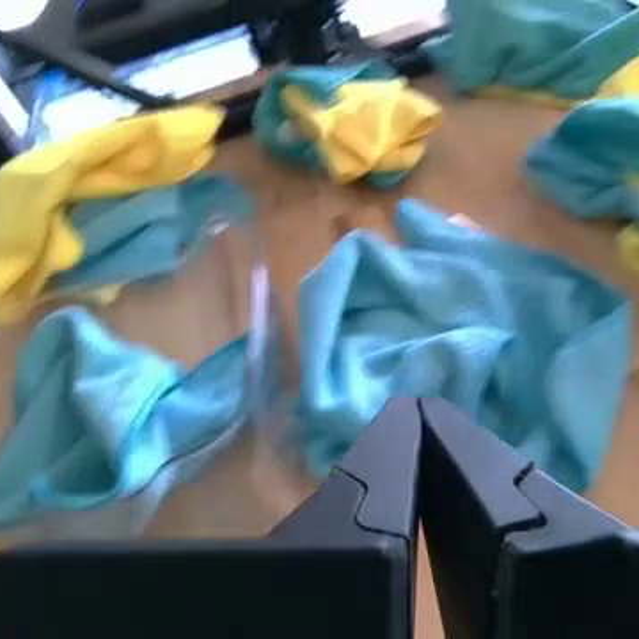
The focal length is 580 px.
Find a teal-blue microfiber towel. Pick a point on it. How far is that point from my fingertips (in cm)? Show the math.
Where the fingertips would meet: at (424, 418), depth ≈ 10.9 cm
Teal-blue microfiber towel: at (536, 361), depth ≈ 33.1 cm
Ahead = object depth − fingertip depth = 33.1 − 10.9 = 22.2 cm
Right of the fingertips ≈ 8.6 cm
Down from the fingertips ≈ 0.5 cm
Straight-line distance = √(ahead² + right² + down²) = √(22.2² + 8.6² + 0.5²) = 23.8 cm
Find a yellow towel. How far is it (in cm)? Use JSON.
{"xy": [146, 151], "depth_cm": 48.1}
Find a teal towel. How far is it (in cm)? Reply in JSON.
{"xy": [531, 45], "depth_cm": 55.8}
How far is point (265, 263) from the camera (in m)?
0.484
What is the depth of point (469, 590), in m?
0.072
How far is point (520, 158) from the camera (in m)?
0.508
